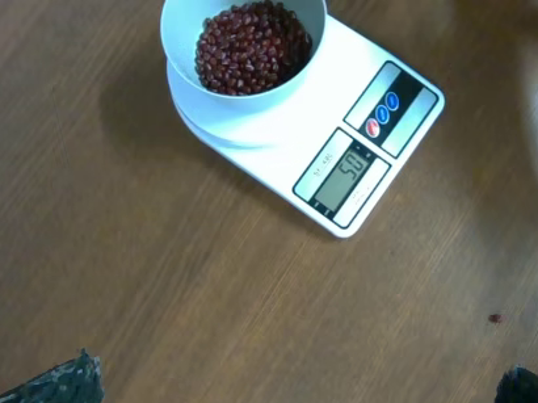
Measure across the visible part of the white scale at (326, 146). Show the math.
Physical size ≈ 15.1 cm
Edges: (246, 171), (347, 28)
Size in pixels = √((347 - 246)² + (171 - 28)²) = 175 px
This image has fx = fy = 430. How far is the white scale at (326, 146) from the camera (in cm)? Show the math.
Depth = focal length × physical size / size in pixels = 430 × 15.1 / 175 = 37.1 cm
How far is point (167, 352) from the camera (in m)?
0.352
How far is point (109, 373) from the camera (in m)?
0.352
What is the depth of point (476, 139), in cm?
37.0
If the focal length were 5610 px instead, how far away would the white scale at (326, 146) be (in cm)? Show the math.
Depth = focal length × physical size / size in pixels = 5610 × 15.1 / 175 = 484.1 cm
